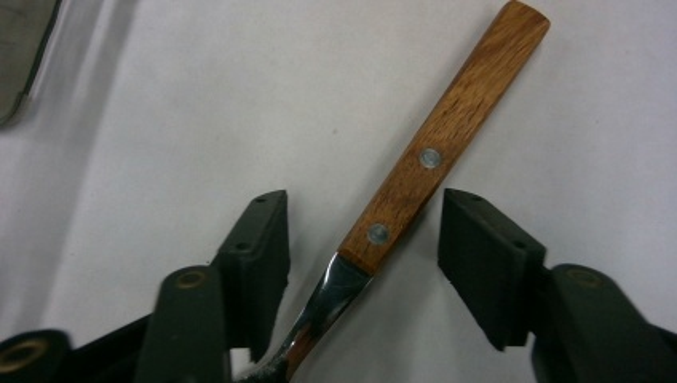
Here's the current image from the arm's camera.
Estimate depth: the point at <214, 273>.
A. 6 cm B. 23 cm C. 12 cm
A.
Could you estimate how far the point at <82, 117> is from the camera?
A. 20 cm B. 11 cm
B.
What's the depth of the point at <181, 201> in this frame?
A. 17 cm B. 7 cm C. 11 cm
C.
